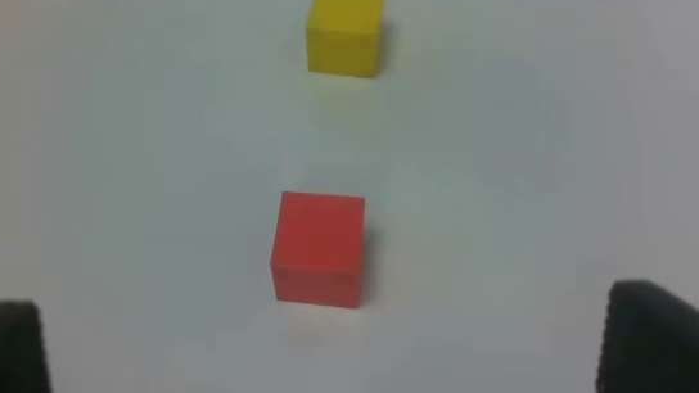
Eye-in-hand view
If paint floods the photo upward from the bottom, does the red cube located at (319, 248) stay clear of it longer than the yellow cube located at (346, 26)?
Answer: No
If the photo is cropped starting at the lower edge, would the red cube located at (319, 248) be removed before the yellow cube located at (346, 26)?
Answer: Yes
